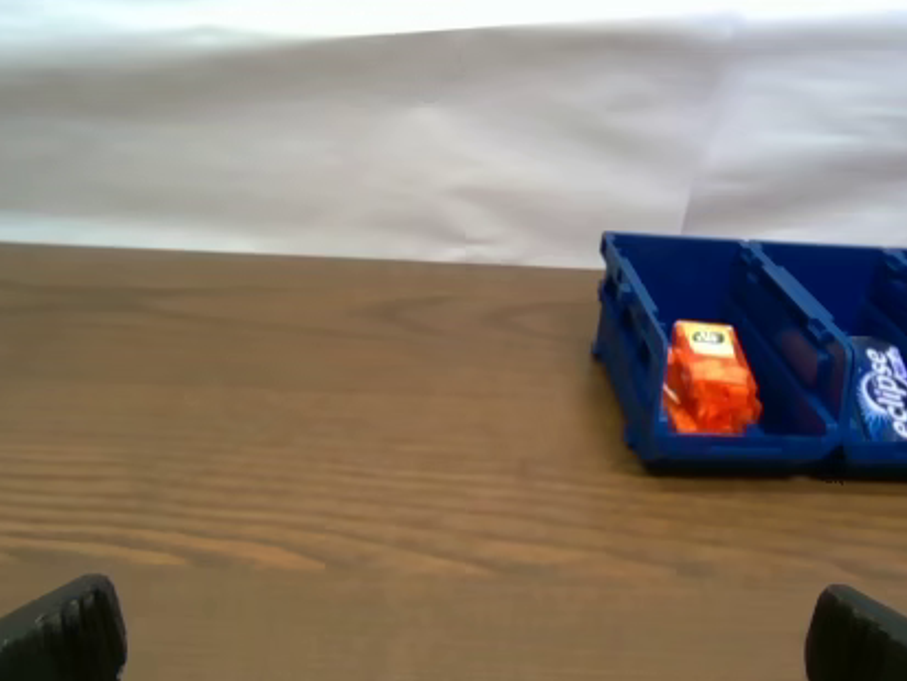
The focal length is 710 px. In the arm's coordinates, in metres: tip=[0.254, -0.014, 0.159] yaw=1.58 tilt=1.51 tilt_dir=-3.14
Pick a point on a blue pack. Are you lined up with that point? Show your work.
Blue pack: at (888, 396)
Spot straight below the gripper: below the picture
Error right in the picture ~ 0.240 m
Error up in the picture ~ 0.288 m
Picture right, in the arm's axes = (cos(yaw), sin(yaw)) = (cos(1.58), sin(1.58)) = (-0.009, 1.000)
Picture up, in the arm's axes = (-sin(yaw), cos(yaw)) = (-1.000, -0.009)
Move = error right * picture right + error up * picture up = 0.240 * (-0.009, 1.000) + 0.288 * (-1.000, -0.009) = (-0.290, 0.237) m
Target = tip + move = (0.254, -0.014) + (-0.290, 0.237) = (-0.036, 0.223) m
Distance to move = sqrt((-0.290)**2 + 0.237**2) = 0.375 m
Lined up (within 0.02 m)? 0.375 >= 0.02, so no
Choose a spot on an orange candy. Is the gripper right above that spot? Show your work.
Orange candy: at (712, 387)
Spot straight below the gripper: below the picture
Error right in the picture ~ 0.137 m
Error up in the picture ~ 0.278 m
Picture right, in the arm's axes = (cos(yaw), sin(yaw)) = (cos(1.58), sin(1.58)) = (-0.009, 1.000)
Picture up, in the arm's axes = (-sin(yaw), cos(yaw)) = (-1.000, -0.009)
Move = error right * picture right + error up * picture up = 0.137 * (-0.009, 1.000) + 0.278 * (-1.000, -0.009) = (-0.279, 0.134) m
Target = tip + move = (0.254, -0.014) + (-0.279, 0.134) = (-0.025, 0.120) m
Distance to move = sqrt((-0.279)**2 + 0.134**2) = 0.310 m
Lined up (within 0.02 m)? 0.310 >= 0.02, so no
